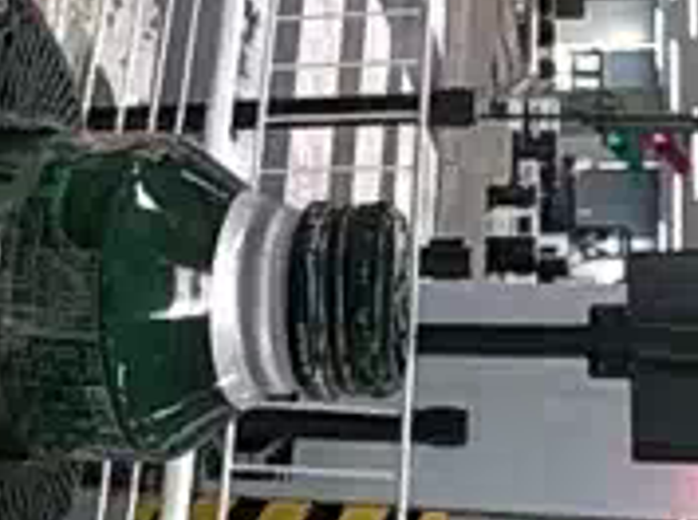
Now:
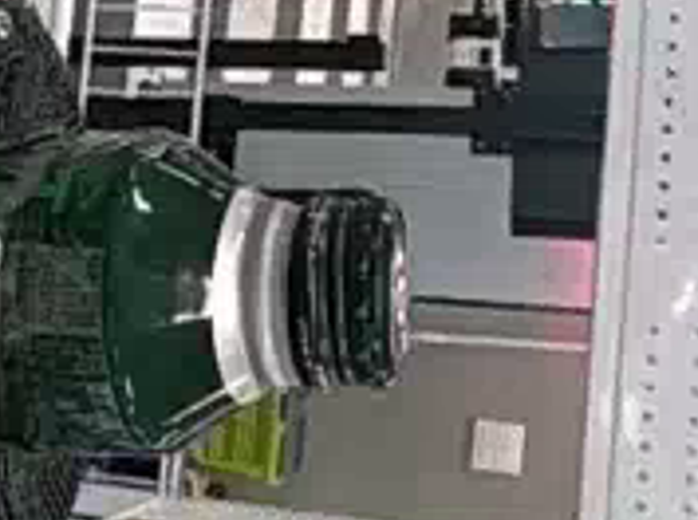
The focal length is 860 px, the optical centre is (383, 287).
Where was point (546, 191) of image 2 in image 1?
[669, 414]
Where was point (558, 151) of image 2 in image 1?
[683, 373]
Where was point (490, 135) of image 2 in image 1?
[609, 357]
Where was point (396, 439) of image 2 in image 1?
out of view
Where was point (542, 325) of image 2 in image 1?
out of view
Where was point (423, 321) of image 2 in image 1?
out of view
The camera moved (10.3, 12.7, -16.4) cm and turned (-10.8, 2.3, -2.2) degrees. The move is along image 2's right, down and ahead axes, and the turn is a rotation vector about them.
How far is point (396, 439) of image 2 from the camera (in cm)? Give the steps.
Same point in image 1: out of view, so can't triangulate
Estimated depth ≈ 216.1 cm
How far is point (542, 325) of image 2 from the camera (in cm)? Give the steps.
Same point in image 1: out of view, so can't triangulate
Estimated depth ≈ 214.8 cm
